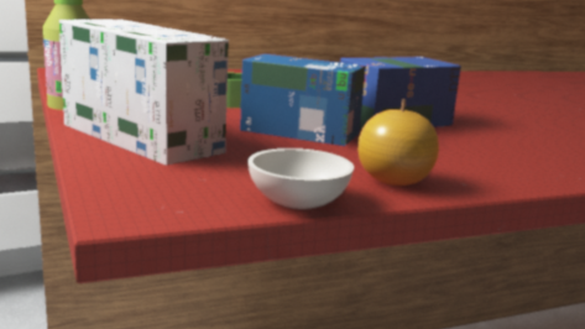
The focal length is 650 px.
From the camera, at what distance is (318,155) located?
0.528 m

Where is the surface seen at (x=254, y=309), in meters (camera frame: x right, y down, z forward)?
(-0.083, 0.315, 1.393)

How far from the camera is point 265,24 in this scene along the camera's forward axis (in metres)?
1.217

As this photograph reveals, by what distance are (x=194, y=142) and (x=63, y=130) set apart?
0.528ft

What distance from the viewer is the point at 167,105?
554 mm

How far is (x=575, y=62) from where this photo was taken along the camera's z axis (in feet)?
5.020

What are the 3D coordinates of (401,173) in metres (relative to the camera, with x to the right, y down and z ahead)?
(0.089, 0.008, 0.527)

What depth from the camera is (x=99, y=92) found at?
2.039ft

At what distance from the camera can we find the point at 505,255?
1.632 meters

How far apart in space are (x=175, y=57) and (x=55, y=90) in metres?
0.256

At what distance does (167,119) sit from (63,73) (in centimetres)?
16.9

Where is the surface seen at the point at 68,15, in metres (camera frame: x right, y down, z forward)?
(-0.245, -0.163, 0.723)

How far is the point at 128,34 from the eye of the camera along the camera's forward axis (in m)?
0.576

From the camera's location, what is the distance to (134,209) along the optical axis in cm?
46.5

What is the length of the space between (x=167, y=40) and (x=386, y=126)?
0.649 feet

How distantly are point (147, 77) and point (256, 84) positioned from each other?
14.8cm

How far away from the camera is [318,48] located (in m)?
1.272
